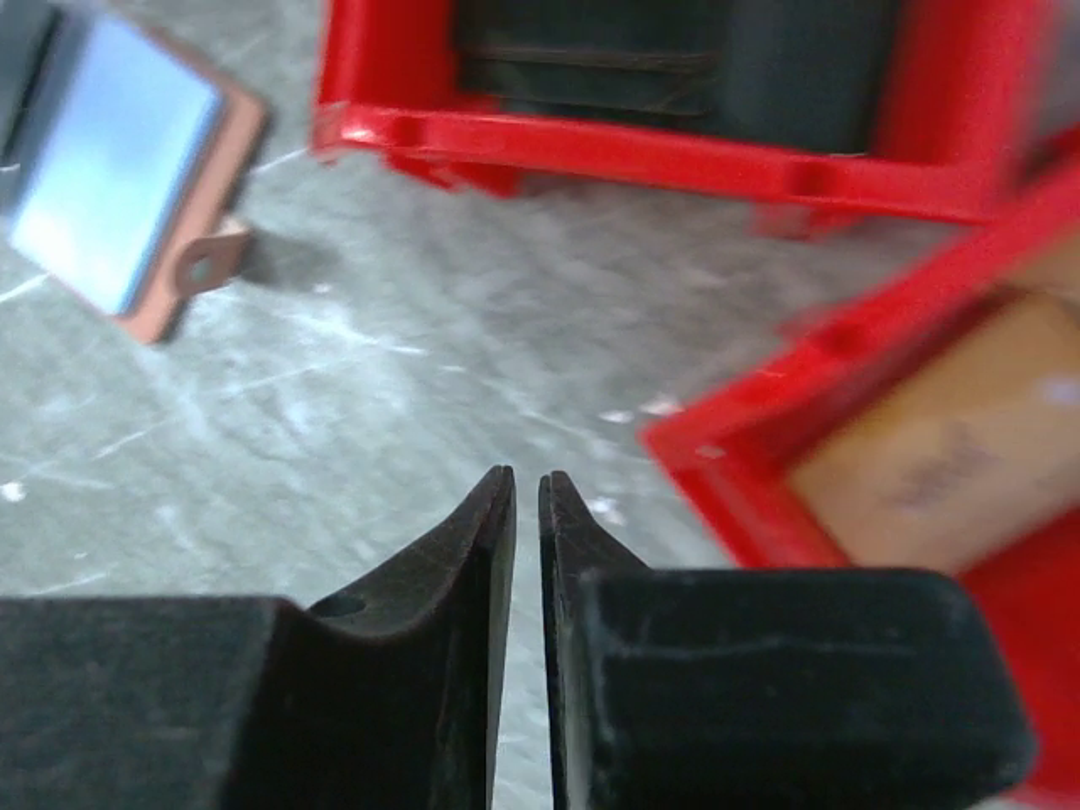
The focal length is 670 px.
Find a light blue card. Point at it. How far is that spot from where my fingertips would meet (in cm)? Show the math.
Where the fingertips would meet: pixel (538, 475), depth: about 14.9 cm
Light blue card: pixel (132, 118), depth: about 24.0 cm
Forward = object depth - fingertip depth = 24.0 - 14.9 = 9.1 cm
Right of the fingertips: about -15.0 cm
Down from the fingertips: about -12.0 cm
Distance = sqrt(forward^2 + right^2 + down^2) = sqrt(9.1^2 + (-15.0)^2 + (-12.0)^2) = 21.3 cm
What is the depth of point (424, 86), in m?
0.210
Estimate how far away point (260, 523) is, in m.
0.266
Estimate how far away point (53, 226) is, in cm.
25.4
